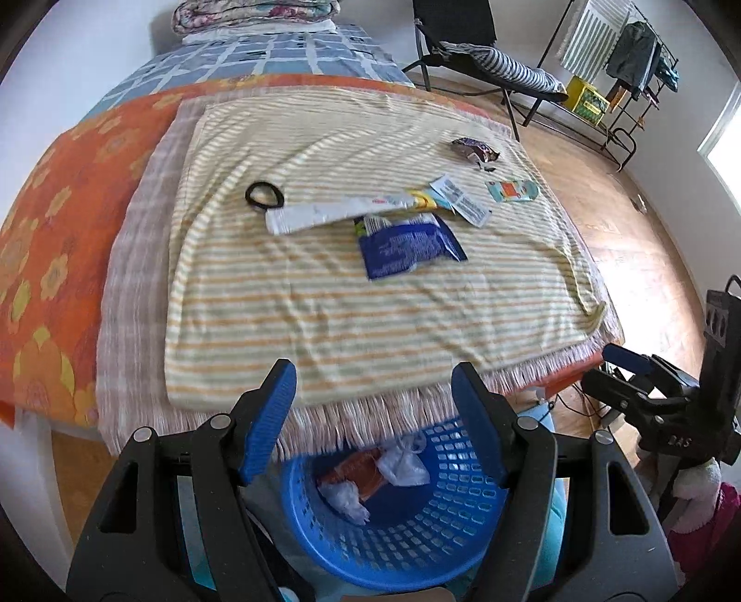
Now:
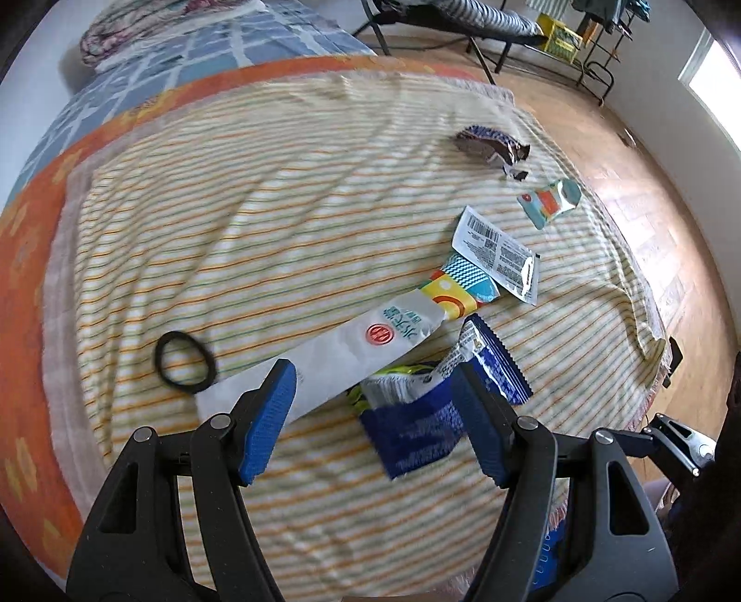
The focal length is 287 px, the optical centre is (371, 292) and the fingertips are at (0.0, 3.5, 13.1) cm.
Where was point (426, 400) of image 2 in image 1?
[397, 229]
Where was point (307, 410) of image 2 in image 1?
[332, 220]
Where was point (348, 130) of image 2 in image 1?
[383, 125]
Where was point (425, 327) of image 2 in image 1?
[403, 201]
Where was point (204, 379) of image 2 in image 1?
[274, 205]
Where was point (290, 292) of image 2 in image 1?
[335, 183]
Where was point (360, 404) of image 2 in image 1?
[360, 232]
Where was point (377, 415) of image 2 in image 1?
[369, 239]
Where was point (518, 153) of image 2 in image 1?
[491, 156]
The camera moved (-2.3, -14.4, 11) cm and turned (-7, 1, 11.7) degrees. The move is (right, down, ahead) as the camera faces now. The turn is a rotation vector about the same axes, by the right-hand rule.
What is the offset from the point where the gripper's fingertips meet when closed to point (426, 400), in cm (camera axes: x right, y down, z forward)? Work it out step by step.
In image 1: (397, 229)
Lens distortion: small
Without the rotation = (397, 229) rotated by (7, -1, -11.7) degrees = (375, 188)
Shift in y = 188 − 400 = -212 px
Pixels from centre = 188 − 292 = -104 px
Depth = (focal length × move down − pixels from centre × move ahead) / shift = (287 × (-14.4) − (-104) × 11) / (-212) = (-4132.8 − (-1144)) / (-212) = -2988.8 / (-212) = 14.1 cm
Right of the camera ≈ 2.9 cm
Down from the camera ≈ 5.7 cm
From the fingertips = (right, down, depth) − fingertips = (2.9, 5.7, 14.1) − (0.0, 3.5, 13.1) = (2.9, 2.2, 1.0) cm
Between the fingers? no
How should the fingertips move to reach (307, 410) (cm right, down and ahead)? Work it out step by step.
In image 1: (332, 220)
Lens distortion: small
Without the rotation = (332, 220) rotated by (7, -1, -11.7) degrees = (307, 192)
Shift in y = 192 − 410 = -218 px
Pixels from centre = 192 − 292 = -100 px
Depth = (focal length × move down − pixels from centre × move ahead) / shift = (287 × (-14.4) − (-100) × 11) / (-218) = (-4132.8 − (-1100)) / (-218) = -3032.8 / (-218) = 13.9 cm
Right of the camera ≈ -3.3 cm
Down from the camera ≈ 6.2 cm
From the fingertips = (right, down, depth) − fingertips = (-3.3, 6.2, 13.9) − (0.0, 3.5, 13.1) = (-3.3, 2.7, 0.8) cm
Between the fingers? no
